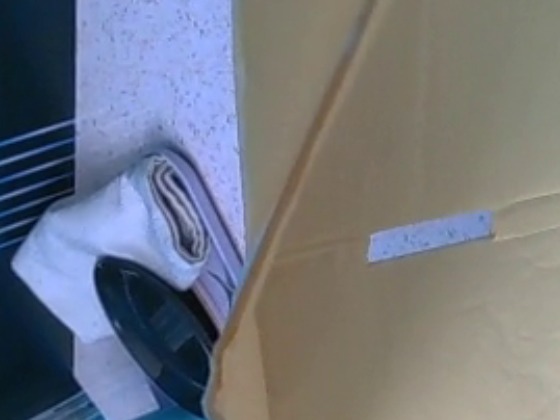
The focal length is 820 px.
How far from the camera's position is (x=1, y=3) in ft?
1.772

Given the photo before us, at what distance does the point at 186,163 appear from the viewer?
534mm

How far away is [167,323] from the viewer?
1.932 feet

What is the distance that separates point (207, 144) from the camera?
0.510m

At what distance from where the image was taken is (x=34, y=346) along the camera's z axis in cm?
81.6

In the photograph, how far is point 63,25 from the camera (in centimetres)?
58.6

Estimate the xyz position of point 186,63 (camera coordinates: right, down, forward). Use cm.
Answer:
(-5.6, -8.6, 49.5)

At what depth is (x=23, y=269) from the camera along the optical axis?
2.242 ft

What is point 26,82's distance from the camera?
1.949 ft

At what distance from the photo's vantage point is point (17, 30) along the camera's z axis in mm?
562
